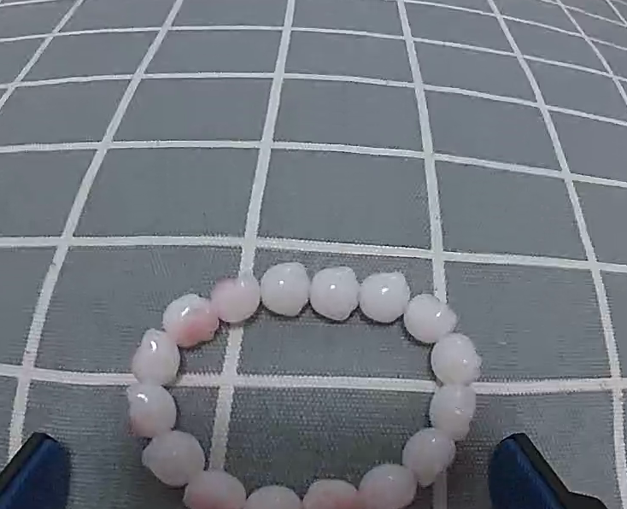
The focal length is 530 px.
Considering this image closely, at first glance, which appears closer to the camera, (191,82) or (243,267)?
(243,267)

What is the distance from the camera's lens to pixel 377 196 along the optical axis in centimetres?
14.8

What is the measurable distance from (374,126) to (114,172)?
3.22 inches

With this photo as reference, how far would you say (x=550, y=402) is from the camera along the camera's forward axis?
11.6 centimetres

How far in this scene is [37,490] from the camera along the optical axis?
8.3 centimetres

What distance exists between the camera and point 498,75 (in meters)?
0.193

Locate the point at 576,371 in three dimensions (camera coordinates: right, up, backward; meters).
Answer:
(0.068, -0.029, -0.121)

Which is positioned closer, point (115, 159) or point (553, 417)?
point (553, 417)

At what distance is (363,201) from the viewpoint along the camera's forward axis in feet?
0.481

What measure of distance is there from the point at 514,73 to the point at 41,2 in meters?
0.216

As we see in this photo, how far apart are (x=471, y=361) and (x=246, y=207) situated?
71 millimetres

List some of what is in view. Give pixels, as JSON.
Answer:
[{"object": "pink bead bracelet", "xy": [303, 402]}]

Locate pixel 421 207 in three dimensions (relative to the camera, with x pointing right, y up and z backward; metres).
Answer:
(0.031, 0.014, -0.147)

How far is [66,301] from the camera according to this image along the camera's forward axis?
120 millimetres

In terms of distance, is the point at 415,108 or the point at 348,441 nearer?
the point at 348,441

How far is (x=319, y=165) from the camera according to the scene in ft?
0.503

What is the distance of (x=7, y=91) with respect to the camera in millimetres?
166

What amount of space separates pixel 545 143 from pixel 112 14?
182 mm
